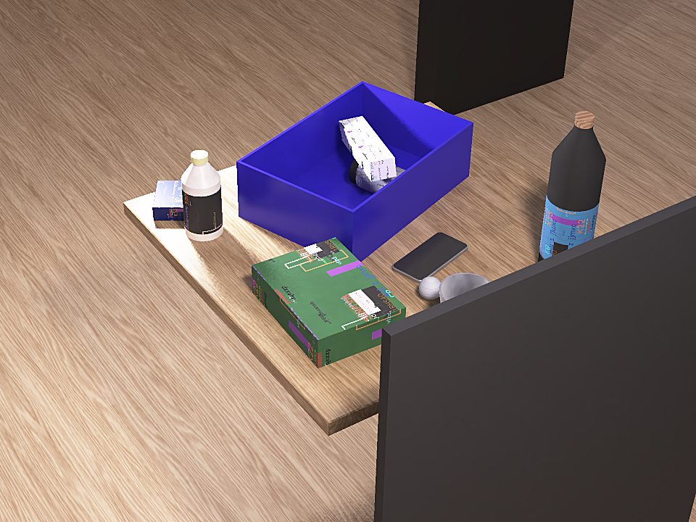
**Question:** camera to the spot at pixel (347, 299) distance pls
Answer in m. A rough figure will do.
**Answer:** ~2.0 m

**Question:** Work out how far the spot at pixel (425, 172) is from the camera's viewpoint. Answer in m. A rough figure will do.
**Answer:** ~2.3 m

**Question:** The spot at pixel (454, 185) — depth? Answer in m. A rough figure will do.
**Answer:** ~2.4 m

**Question:** Please compute the straight-line distance between the box @ (325, 301) and the bottle @ (201, 199). Answer in m. A rough figure will do.
**Answer:** ~0.3 m

**Question:** Q: distance between the spot at pixel (657, 170) and the spot at pixel (425, 172)? Answer in m. A rough figure will do.
**Answer:** ~1.7 m

**Question:** How far back from the lens is the box @ (325, 301)? Answer in m. A rough figure will do.
**Answer:** ~2.0 m

